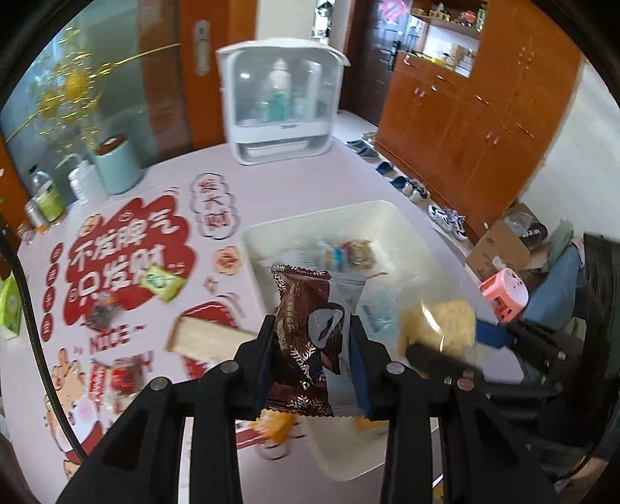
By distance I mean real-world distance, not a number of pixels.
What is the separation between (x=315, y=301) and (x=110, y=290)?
0.406m

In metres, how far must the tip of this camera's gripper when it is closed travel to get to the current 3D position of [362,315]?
0.200

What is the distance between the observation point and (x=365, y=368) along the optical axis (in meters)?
0.075

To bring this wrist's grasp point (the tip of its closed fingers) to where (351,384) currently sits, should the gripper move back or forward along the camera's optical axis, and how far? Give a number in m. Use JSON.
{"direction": "back", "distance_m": 0.040}

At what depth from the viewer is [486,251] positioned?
1.219m

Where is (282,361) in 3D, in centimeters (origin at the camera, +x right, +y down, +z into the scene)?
(-1.1, 4.2, 9.5)

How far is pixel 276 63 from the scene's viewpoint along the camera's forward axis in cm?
37.1

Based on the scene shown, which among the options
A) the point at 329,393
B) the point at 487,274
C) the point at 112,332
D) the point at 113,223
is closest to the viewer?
the point at 329,393

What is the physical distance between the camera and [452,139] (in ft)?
4.333

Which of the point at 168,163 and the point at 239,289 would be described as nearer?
the point at 239,289

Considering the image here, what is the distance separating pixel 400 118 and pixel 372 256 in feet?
6.198

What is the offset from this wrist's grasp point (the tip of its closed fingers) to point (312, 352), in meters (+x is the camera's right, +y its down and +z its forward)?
(0.002, 0.002, -0.037)

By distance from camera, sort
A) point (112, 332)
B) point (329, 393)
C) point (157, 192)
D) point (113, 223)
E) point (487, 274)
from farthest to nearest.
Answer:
point (487, 274)
point (157, 192)
point (113, 223)
point (112, 332)
point (329, 393)

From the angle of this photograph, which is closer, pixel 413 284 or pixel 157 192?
pixel 413 284

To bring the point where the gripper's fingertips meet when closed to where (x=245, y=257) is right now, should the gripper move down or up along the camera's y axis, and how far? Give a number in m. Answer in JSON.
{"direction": "up", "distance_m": 0.041}

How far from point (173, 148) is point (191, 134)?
0.240 feet

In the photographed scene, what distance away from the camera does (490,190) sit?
121.5 centimetres

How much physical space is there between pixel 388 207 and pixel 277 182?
254 mm

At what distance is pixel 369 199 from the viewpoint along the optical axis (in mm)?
490

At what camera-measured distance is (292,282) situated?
11.4cm

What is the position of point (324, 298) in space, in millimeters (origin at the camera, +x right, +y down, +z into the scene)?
(7, 17, 110)

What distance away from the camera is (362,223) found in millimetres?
383

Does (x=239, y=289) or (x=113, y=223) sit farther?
(x=113, y=223)

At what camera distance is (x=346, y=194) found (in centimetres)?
49.3

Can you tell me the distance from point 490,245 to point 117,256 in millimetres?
1719

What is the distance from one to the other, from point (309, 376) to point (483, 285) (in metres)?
1.560

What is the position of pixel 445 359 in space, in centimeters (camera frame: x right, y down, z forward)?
(8.6, 6.1, 12.3)
